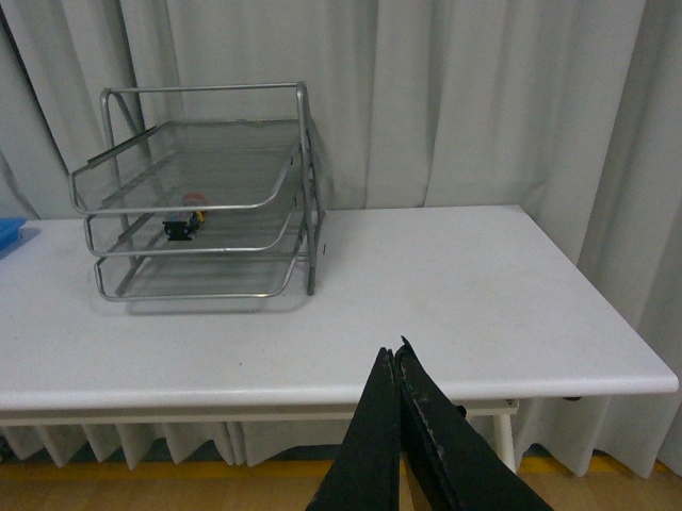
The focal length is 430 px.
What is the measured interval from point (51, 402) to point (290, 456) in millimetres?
779

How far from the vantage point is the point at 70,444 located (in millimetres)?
1081

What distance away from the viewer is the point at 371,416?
7.5 centimetres

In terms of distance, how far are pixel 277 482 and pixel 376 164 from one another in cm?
81.2

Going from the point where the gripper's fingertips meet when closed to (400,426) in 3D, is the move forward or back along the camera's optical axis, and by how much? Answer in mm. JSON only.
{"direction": "back", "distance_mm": 23}

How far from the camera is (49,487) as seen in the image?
1.055 m

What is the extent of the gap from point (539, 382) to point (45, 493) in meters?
1.205

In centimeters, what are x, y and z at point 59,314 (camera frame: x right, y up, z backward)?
(-37.2, -7.1, -55.4)

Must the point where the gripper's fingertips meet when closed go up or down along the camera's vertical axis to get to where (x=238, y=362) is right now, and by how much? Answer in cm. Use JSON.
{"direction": "down", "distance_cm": 9.1}

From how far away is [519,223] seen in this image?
739mm

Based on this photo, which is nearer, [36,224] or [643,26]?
[643,26]

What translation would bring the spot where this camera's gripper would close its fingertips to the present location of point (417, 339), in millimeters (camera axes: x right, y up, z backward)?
(81, -69, -396)

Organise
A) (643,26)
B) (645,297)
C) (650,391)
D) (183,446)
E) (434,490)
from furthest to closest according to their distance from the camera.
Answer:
(183,446) > (645,297) > (643,26) > (650,391) > (434,490)

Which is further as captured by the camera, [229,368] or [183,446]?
[183,446]

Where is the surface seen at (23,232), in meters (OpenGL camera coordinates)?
(-0.568, 0.050, -0.752)

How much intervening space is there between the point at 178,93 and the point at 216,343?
0.408m

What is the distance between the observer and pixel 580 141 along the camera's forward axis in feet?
2.155

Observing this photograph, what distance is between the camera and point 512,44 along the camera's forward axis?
25.07 inches

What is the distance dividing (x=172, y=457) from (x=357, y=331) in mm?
842

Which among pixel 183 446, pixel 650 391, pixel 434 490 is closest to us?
pixel 434 490

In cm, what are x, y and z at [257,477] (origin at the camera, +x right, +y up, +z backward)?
(-21.1, -54.6, -105.9)

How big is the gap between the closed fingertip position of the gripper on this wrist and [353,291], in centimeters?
47.9

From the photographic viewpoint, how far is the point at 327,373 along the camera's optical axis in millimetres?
454

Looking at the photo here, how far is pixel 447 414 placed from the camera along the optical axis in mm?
75

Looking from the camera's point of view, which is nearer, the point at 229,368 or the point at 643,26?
the point at 229,368

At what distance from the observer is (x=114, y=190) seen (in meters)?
0.569

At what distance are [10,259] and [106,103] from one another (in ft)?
1.001
